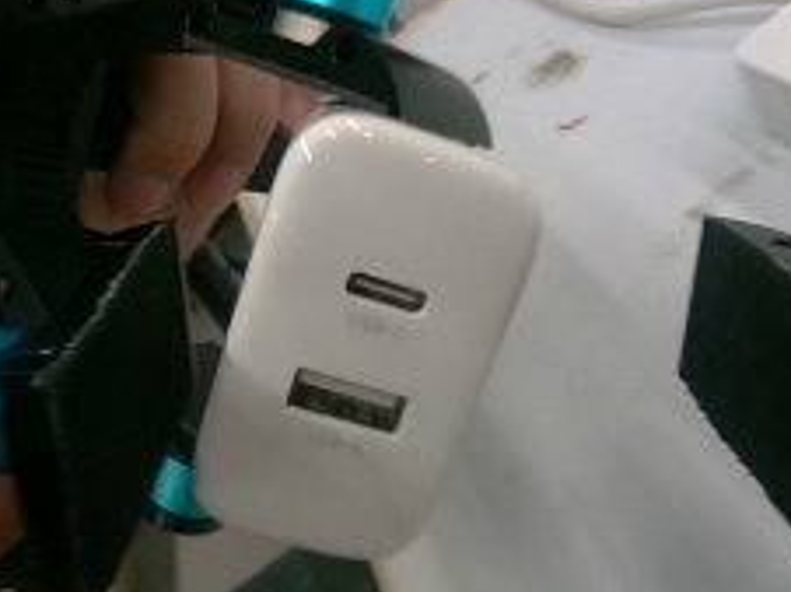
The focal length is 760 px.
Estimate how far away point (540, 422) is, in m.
0.225
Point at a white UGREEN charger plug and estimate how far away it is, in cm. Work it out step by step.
Pixel: (302, 429)
Opposite edges: (303, 544), (429, 135)
Span in the image = √((429 - 303)² + (544 - 135)²) = 428 px
Real span ≈ 5.7 cm
Depth = focal length × real span / span in the image = 760 × 5.7 / 428 = 10.1 cm
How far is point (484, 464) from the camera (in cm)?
22.8
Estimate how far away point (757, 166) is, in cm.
23.8
